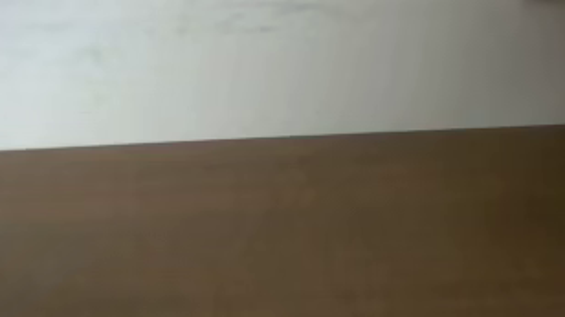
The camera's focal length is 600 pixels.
From the lens, the spot at 468,112 is about 66.7 cm away.
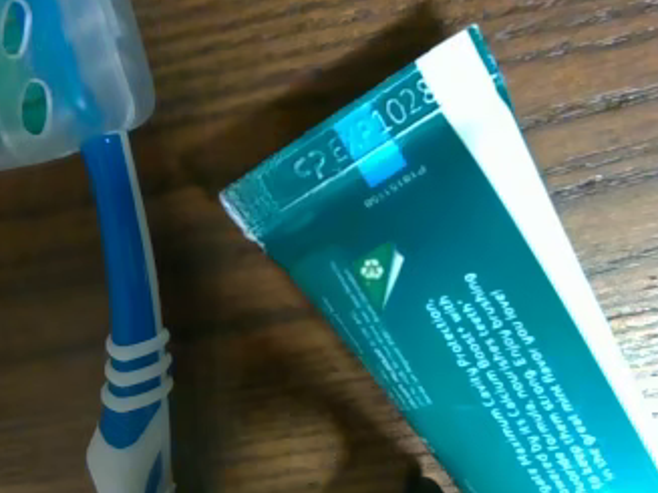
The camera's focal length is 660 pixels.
From the lens, the spot at 145,413 is about 8.2 cm away.
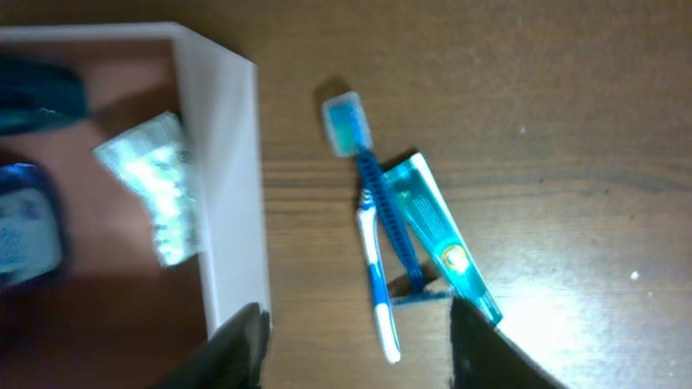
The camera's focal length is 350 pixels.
From the lens, the spot at 390,82 is about 22.6 cm away.
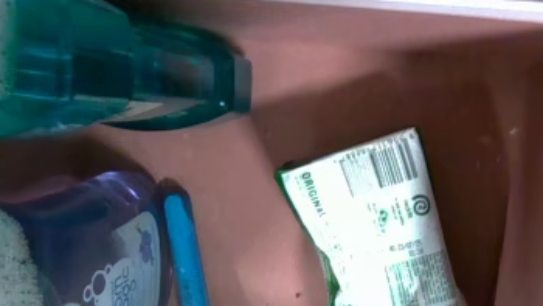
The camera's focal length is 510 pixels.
From the lens, the spot at 137,278 is about 19.9 cm away.
